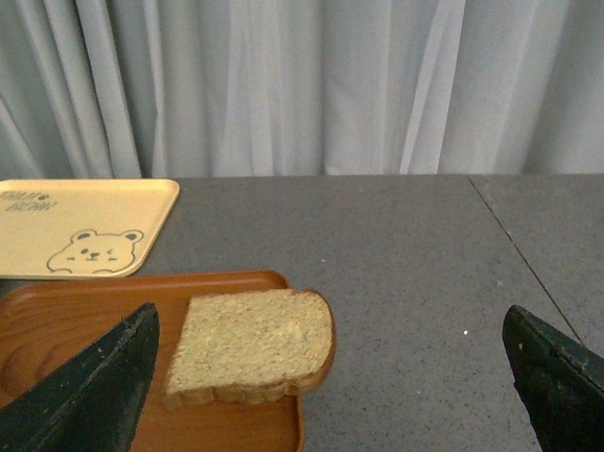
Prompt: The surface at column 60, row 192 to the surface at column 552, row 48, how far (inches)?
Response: 30.6 in.

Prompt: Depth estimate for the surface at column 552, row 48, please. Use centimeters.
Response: 59.9 cm.

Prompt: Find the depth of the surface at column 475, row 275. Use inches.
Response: 19.1 in.

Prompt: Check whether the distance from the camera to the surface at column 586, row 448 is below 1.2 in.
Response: No.

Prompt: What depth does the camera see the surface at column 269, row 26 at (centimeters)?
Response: 55.2 cm.

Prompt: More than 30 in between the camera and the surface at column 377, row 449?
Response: No.

